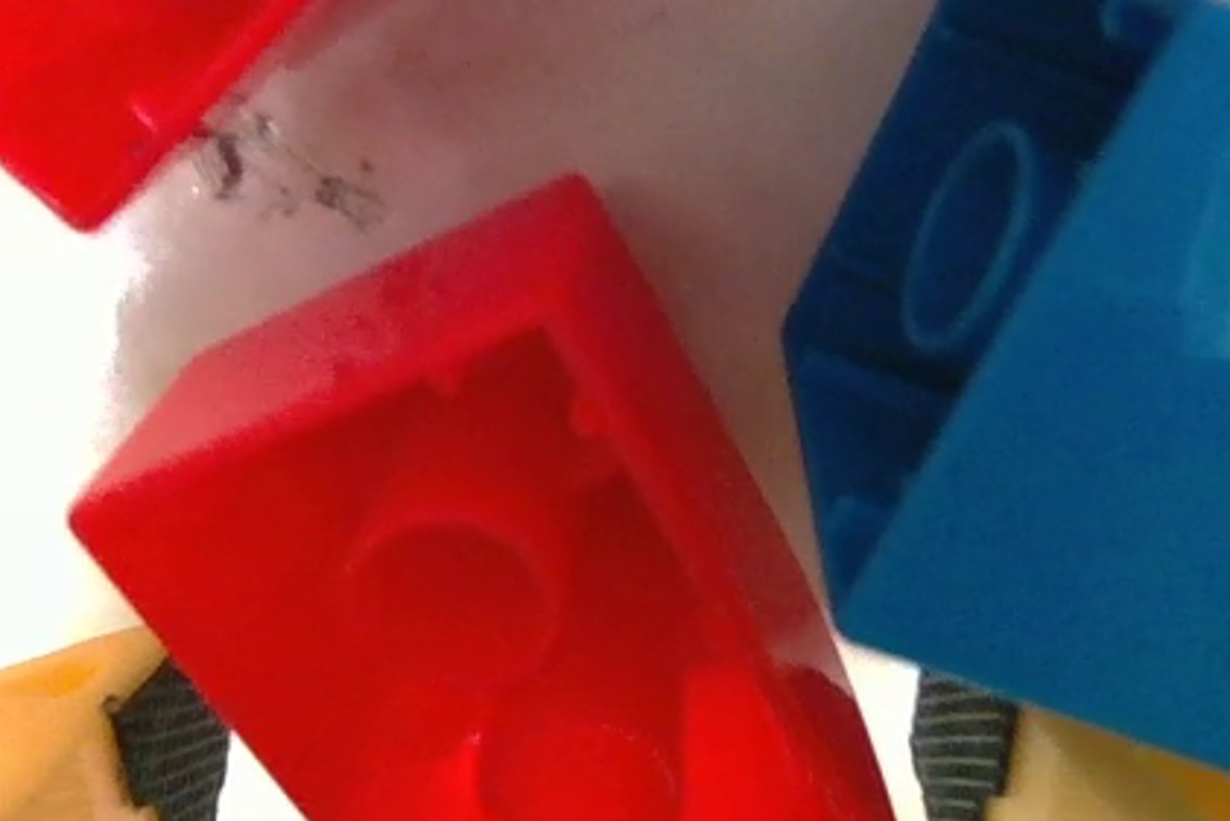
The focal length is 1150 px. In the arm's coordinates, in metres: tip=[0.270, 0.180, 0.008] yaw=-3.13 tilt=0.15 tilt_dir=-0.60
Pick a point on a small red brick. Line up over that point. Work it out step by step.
Small red brick: pixel (509, 615)
Where the gripper would land: (575, 680)
Error right in the picture ≈ -0.002 m
Error up in the picture ≈ 0.024 m
Picture right, in the arm's axes = (cos(yaw), sin(yaw)) = (cos(-3.13), sin(-3.13)) = (-1.000, -0.012)
Picture up, in the arm's axes = (-sin(yaw), cos(yaw)) = (0.012, -1.000)
Move = error right × picture right + error up × picture up = -0.002 × (-1.000, -0.012) + 0.024 × (0.012, -1.000) = (0.002, -0.024) m
Goal = tip + move = (0.270, 0.180) + (0.002, -0.024) = (0.272, 0.156) m
Length of the move = √(0.002² + (-0.024)²) = 0.024 m
Lined up to begin with (within 0.02 m)? 0.024 ≥ 0.02, so no
